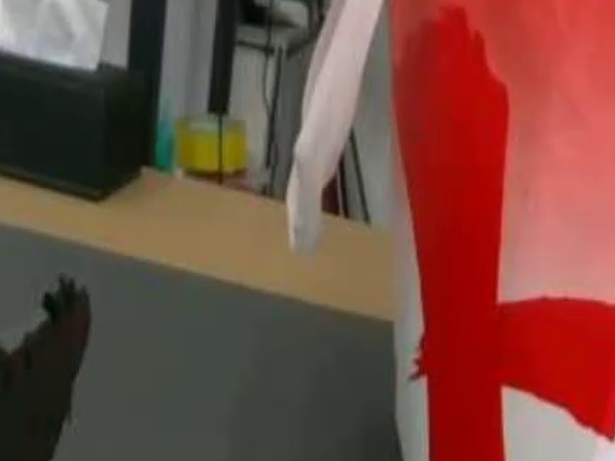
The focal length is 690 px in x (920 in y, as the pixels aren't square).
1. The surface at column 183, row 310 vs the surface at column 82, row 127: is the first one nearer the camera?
Yes.
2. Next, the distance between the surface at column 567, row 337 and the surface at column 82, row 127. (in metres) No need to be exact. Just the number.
0.61
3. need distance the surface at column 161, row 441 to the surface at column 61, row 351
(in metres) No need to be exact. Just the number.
0.31
